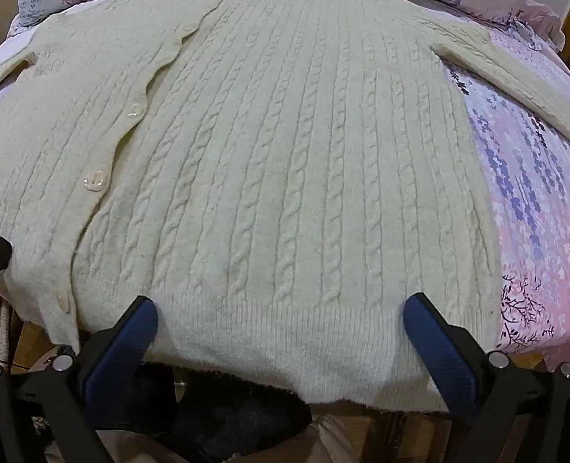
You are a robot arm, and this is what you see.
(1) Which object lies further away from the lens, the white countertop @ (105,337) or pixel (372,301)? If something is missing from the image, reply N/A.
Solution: N/A
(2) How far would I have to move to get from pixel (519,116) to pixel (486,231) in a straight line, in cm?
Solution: Roughly 16.6 cm.
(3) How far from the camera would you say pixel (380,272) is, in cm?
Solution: Around 11.8 cm.
